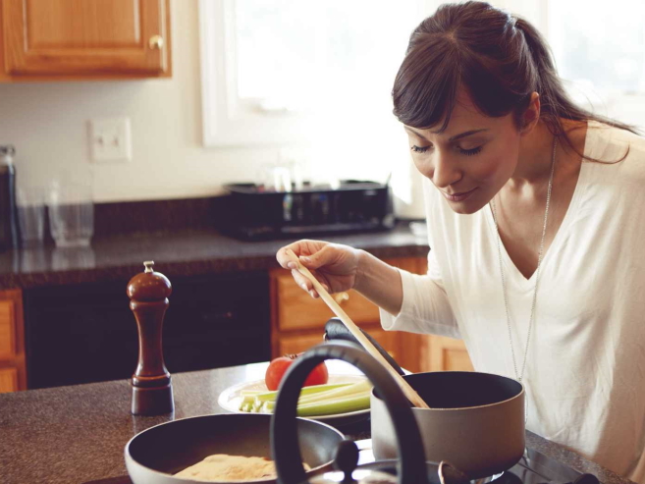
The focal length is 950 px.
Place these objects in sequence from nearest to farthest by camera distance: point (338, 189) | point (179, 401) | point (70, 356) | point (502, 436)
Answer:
point (502, 436), point (179, 401), point (70, 356), point (338, 189)

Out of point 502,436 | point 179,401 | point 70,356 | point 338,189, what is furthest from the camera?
point 338,189

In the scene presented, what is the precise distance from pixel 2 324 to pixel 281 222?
2.95 ft

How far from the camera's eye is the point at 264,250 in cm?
274

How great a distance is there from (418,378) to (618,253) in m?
0.49

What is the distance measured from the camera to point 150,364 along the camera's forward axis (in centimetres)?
137

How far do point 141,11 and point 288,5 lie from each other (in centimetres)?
70

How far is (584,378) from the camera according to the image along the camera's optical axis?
147 cm

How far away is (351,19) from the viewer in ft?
11.2

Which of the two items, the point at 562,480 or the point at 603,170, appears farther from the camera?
the point at 603,170

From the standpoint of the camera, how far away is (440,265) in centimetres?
170

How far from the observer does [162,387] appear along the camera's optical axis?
4.51ft

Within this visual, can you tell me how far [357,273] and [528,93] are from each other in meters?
0.42

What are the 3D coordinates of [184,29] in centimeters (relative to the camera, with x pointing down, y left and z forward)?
(-71, 46, 322)

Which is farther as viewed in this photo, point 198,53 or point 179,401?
point 198,53

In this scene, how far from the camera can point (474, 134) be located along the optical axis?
52.5 inches

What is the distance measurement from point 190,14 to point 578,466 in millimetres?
2441

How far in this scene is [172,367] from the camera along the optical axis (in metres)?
2.64

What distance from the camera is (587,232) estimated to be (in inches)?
57.7

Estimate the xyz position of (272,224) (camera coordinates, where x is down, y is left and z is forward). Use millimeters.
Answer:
(-55, 156, 2982)

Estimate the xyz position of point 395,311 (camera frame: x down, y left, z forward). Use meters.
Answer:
(0.12, -0.13, 1.69)

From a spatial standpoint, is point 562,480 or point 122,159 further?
point 122,159

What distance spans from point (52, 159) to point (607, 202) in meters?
2.16
